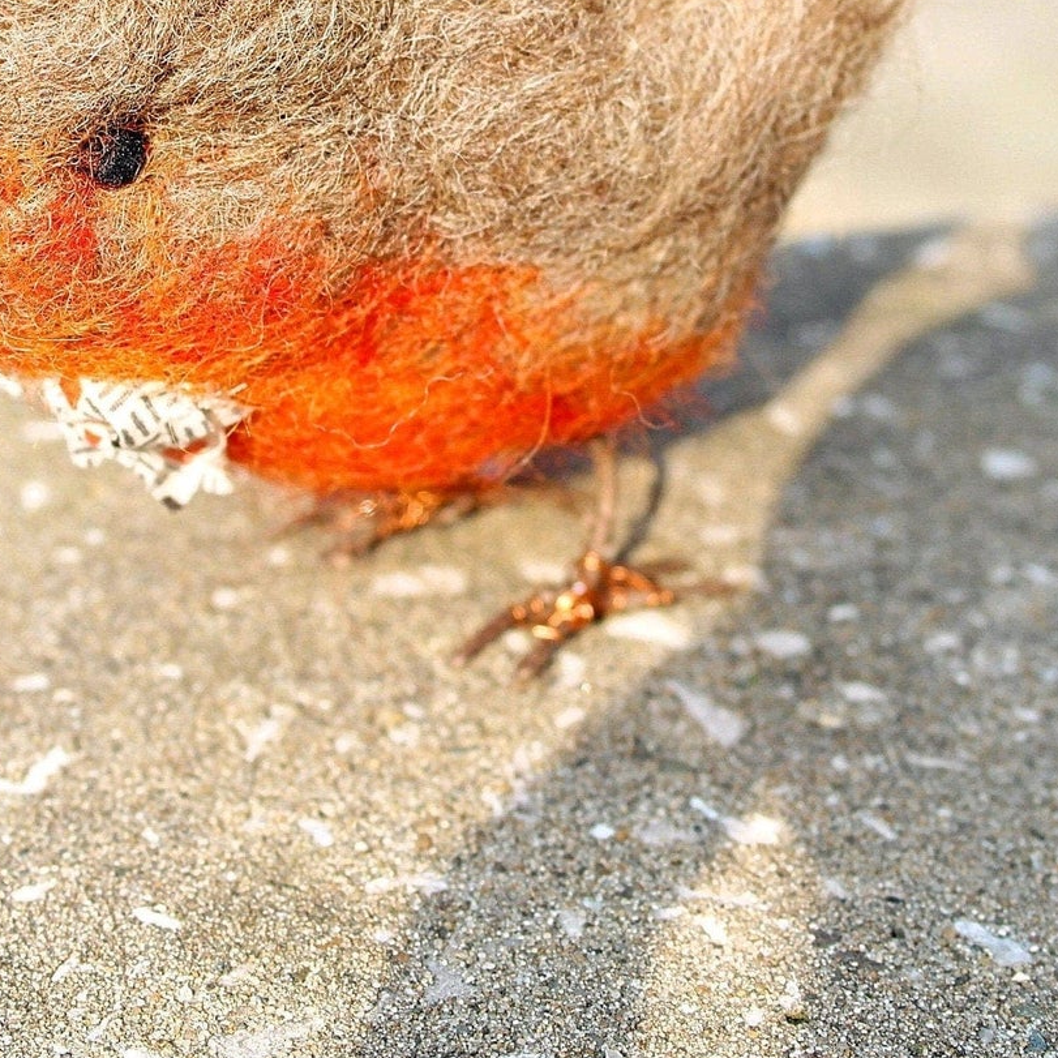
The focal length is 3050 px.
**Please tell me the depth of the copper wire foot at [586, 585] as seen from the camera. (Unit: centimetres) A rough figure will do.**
25cm

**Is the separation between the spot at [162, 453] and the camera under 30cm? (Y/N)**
Y

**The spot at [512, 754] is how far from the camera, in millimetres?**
238mm

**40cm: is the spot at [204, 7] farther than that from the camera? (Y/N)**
N

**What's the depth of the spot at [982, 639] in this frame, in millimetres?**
254mm

